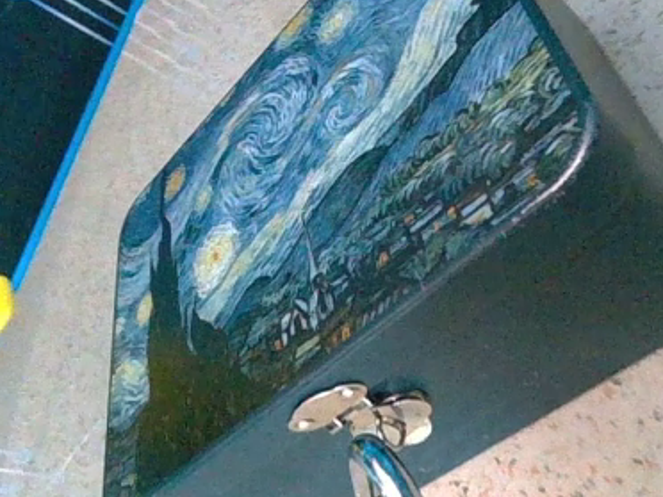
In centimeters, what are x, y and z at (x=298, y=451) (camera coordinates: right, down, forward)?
(-0.8, 5.1, 17.6)

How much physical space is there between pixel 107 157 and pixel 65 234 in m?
0.075

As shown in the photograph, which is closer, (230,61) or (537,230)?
(537,230)

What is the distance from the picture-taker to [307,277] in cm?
16.7

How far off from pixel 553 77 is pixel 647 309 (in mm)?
59

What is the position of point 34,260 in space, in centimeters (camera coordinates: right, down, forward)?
(-26.3, 1.3, 66.1)

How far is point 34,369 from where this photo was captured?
0.548 metres

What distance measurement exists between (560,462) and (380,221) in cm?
8.4

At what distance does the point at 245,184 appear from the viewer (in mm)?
212

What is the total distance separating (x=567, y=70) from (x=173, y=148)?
0.401 meters

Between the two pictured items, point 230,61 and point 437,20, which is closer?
point 437,20

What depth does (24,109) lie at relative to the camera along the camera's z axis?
2.427 feet

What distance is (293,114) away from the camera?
0.205 m

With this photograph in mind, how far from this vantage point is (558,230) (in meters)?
0.126

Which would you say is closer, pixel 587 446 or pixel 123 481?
pixel 587 446

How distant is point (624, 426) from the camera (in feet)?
0.551

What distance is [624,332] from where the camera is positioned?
0.514 feet

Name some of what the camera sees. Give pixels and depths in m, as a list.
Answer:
- latch (357, 412): 0.163 m
